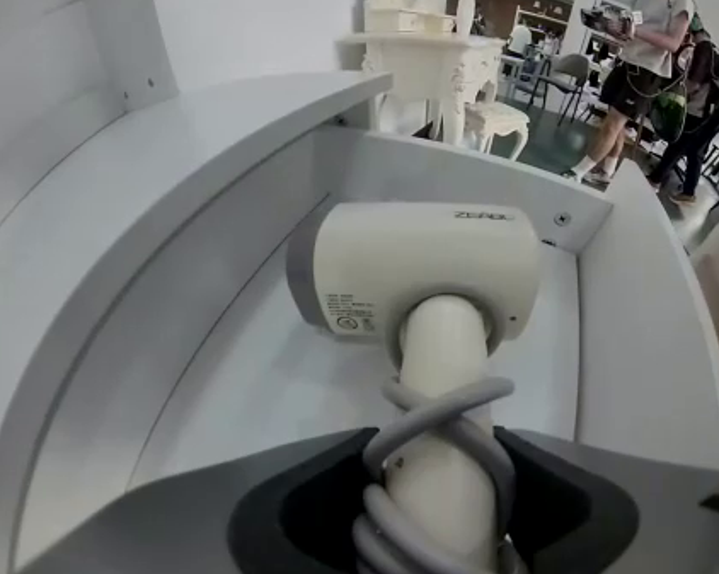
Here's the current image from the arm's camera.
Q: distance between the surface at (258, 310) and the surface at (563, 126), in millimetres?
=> It comes to 3677mm.
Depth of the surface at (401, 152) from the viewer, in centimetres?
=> Roughly 21.7cm.
